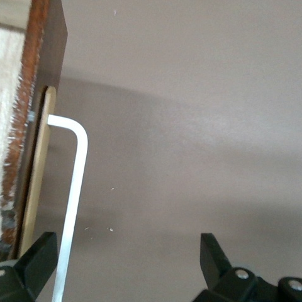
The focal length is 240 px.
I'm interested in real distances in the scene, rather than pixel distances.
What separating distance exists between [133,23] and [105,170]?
7.96 inches

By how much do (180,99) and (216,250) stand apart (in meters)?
0.246

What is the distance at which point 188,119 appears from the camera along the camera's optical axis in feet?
1.124

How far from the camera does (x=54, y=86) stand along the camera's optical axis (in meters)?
0.174

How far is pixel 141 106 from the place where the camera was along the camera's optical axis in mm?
332

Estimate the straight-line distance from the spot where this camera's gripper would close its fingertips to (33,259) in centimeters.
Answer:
6.5

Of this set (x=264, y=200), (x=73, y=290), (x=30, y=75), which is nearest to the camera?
(x=30, y=75)

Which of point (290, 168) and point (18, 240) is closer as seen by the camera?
point (18, 240)

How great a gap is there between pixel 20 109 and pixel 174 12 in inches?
11.37

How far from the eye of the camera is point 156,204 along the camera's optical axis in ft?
1.095

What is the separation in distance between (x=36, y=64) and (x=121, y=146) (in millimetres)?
199

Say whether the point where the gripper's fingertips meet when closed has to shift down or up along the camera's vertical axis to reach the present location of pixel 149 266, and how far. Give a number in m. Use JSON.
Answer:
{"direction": "down", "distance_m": 0.094}

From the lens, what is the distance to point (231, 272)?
4.24 inches

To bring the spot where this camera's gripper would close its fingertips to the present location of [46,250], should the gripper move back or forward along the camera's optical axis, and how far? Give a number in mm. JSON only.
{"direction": "back", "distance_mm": 30}

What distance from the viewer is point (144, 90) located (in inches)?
13.11

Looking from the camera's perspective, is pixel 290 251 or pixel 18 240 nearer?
pixel 18 240

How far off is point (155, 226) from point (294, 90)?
287mm

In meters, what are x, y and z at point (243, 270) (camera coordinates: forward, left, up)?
(0.106, -0.040, -0.052)

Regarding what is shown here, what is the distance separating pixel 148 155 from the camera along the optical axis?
333 millimetres

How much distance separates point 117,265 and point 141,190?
106 mm

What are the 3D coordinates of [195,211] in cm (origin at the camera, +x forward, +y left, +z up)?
(34.3, -6.2, -8.4)

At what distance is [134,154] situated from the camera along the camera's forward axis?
0.330 m

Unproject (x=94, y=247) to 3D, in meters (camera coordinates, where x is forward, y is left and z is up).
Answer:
(0.320, 0.075, -0.128)

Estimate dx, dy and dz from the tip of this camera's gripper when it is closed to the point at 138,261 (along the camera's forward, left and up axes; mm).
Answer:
(166, 2, -86)

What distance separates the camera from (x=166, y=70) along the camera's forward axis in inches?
13.31

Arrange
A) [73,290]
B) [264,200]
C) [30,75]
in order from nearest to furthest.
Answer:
[30,75], [73,290], [264,200]

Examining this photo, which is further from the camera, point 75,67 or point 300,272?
point 300,272
